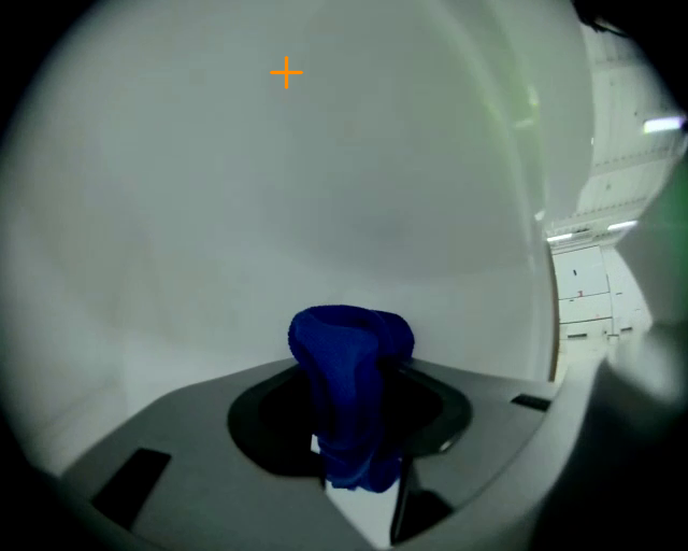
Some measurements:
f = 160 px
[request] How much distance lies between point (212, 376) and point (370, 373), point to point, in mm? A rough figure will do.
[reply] about 134 mm
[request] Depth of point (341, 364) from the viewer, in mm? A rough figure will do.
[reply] about 74 mm
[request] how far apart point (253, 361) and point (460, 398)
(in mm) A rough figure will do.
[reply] about 140 mm
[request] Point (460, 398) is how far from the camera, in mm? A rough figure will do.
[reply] about 39 mm
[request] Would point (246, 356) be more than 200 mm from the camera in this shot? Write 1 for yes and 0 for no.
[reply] 0
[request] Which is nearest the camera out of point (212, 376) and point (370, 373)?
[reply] point (370, 373)
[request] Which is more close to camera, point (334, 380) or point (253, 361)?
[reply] point (334, 380)
